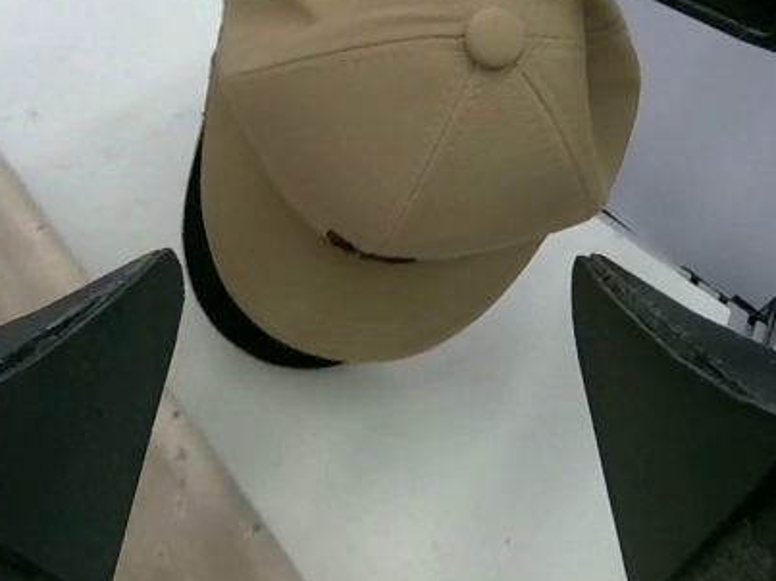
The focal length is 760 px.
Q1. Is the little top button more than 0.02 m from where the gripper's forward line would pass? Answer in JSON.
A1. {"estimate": true}

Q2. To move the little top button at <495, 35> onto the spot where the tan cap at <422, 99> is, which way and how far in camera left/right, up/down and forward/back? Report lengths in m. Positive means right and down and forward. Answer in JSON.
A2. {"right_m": -0.020, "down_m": 0.016, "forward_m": 0.010}

